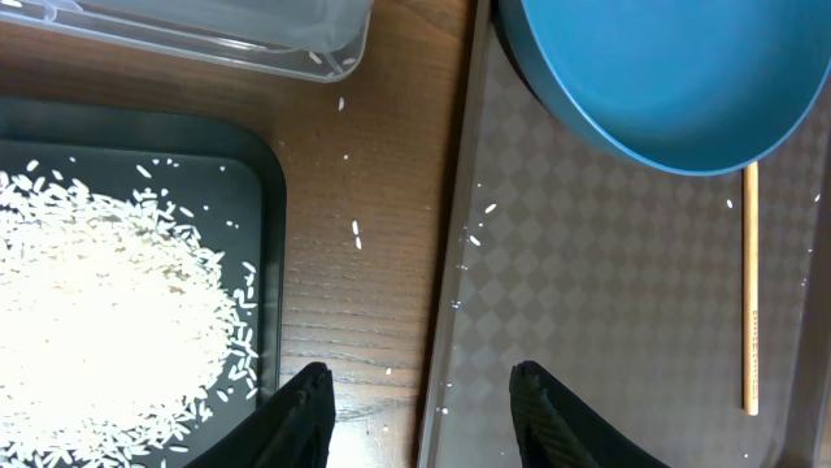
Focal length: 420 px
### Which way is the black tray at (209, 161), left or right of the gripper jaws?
left

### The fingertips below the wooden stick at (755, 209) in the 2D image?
yes

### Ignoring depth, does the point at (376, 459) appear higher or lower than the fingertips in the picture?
lower

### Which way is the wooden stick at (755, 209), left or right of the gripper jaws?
right

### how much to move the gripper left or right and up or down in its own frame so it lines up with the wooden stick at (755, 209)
22.5 cm to the right and 3.5 cm down

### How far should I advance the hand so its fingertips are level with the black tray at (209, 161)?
10.6 cm

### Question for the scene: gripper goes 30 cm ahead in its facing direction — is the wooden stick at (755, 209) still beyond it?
no

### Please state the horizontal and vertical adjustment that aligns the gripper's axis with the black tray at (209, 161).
9.0 cm to the left and 2.1 cm up

